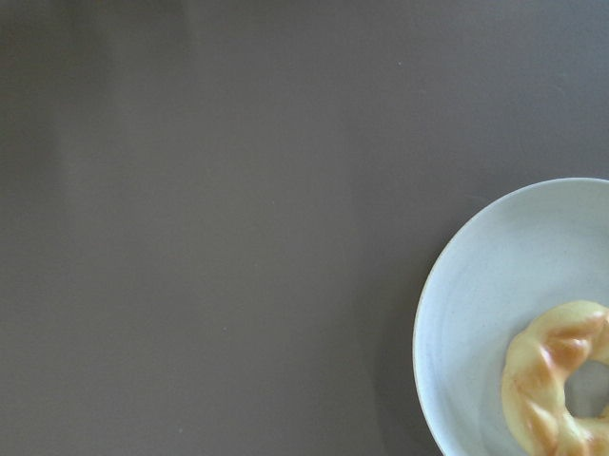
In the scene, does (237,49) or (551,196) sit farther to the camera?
(237,49)

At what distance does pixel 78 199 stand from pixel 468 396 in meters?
0.268

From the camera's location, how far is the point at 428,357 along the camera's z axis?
10.22 inches

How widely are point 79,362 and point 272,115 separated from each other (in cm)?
19.3

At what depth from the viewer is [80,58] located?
0.938 ft

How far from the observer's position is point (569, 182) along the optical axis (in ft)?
0.850

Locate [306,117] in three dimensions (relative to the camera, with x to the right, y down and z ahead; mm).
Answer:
(1, -73, 285)

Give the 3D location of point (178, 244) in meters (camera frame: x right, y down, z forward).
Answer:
(-0.079, 0.009, 0.276)

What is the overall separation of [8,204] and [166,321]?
0.408 feet

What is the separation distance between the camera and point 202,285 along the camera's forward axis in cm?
27.3

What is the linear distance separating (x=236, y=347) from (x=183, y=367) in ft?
0.112

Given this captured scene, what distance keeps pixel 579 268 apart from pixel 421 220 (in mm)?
100

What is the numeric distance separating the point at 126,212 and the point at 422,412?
0.220 meters

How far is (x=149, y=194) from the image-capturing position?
0.278 meters

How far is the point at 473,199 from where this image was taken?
282 millimetres

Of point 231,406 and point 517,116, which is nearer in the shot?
point 231,406

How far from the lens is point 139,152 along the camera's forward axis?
0.281 m

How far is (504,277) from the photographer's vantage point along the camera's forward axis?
271 millimetres

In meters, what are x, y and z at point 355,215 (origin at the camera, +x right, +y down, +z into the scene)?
(0.032, -0.010, 0.279)

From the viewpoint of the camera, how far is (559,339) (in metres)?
0.246
